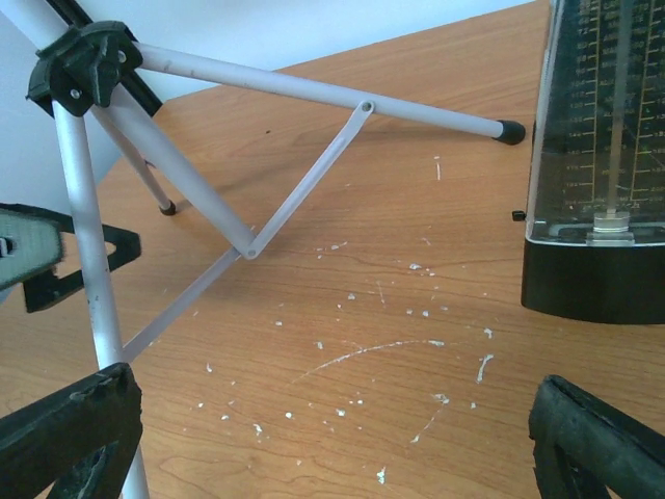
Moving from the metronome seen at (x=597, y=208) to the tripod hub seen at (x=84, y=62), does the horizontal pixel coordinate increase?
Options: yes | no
no
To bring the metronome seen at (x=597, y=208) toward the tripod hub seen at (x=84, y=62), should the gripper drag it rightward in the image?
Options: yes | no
no
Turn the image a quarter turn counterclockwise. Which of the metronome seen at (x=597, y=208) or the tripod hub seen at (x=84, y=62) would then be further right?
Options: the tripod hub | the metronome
the metronome
